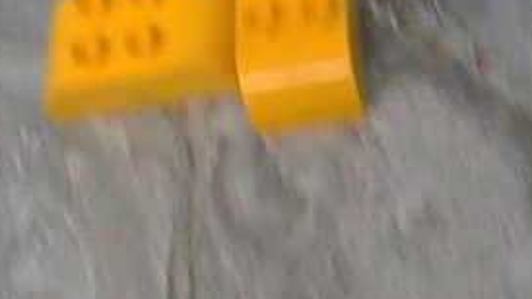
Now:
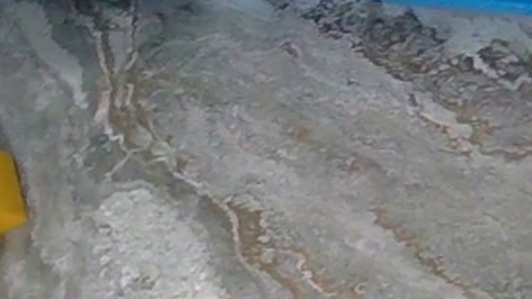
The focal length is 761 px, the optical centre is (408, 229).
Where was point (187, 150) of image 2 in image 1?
[490, 42]
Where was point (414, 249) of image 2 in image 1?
out of view
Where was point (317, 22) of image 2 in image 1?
out of view
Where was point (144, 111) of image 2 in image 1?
out of view
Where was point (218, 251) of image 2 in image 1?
out of view
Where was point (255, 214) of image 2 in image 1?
out of view
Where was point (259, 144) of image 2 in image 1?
out of view
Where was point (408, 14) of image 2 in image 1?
out of view
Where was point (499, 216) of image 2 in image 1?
out of view
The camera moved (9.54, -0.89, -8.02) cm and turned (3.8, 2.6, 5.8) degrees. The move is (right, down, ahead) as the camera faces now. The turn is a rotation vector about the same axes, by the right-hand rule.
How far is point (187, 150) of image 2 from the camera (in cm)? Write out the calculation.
Match in image 1: (490, 42)
Lens distortion: small
With the camera's turn undone = (490, 42) rotated by (-3.8, -2.6, -5.8) degrees = (438, 90)
Shift in x = 438 − 187 = 251 px
Pixels from centre = 438 − 408 = 30 px
Depth = (focal length × move right − pixels from centre × move ahead) / shift = (761 × 9.54 − 30 × (-8.02)) / 251 = (7259.94 − (-240.6)) / 251 = 7500.54 / 251 = 29.9 cm
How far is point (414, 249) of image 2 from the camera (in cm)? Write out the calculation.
Match in image 1: out of view, so can't triangulate
Estimated depth ≈ 26.7 cm
